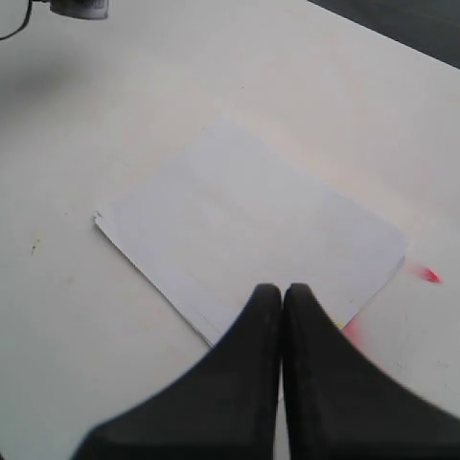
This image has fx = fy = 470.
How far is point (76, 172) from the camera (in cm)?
63.8
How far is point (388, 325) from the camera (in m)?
0.48
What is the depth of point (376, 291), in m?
0.50
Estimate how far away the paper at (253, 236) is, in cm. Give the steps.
Physical size ~ 22.6 cm
Opposite edges: (177, 308), (314, 179)
Size in pixels = sqrt((314 - 177)**2 + (308 - 179)**2) = 188 px
Depth = focal length * physical size / size in pixels = 470 * 22.6 / 188 = 56.5 cm
